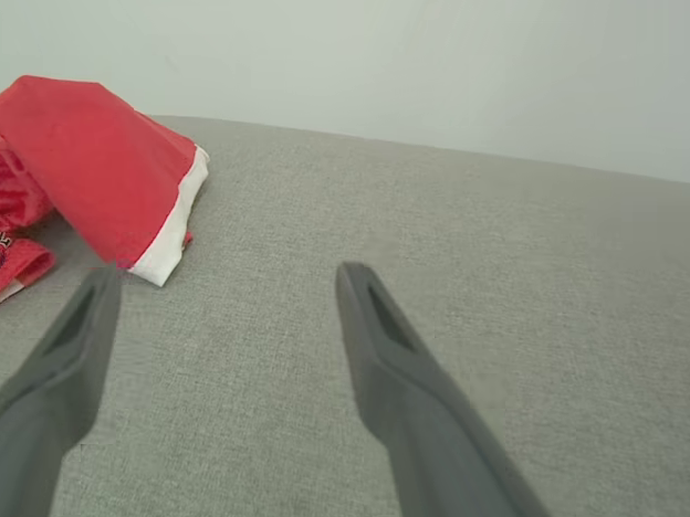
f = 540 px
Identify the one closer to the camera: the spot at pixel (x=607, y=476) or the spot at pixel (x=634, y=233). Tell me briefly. The spot at pixel (x=607, y=476) is closer.
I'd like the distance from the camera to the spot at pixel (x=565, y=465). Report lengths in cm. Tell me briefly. Around 23.3 cm.
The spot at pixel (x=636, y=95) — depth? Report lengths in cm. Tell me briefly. Its depth is about 64.9 cm.
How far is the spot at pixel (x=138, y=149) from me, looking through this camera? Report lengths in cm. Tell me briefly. It's roughly 29.4 cm from the lens.
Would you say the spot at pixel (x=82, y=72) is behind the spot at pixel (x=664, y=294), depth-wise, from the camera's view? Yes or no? yes
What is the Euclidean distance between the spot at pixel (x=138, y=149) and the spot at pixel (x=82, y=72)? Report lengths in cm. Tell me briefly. My estimate is 46.7 cm.
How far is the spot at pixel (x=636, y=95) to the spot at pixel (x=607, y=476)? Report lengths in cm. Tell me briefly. approx 53.3 cm
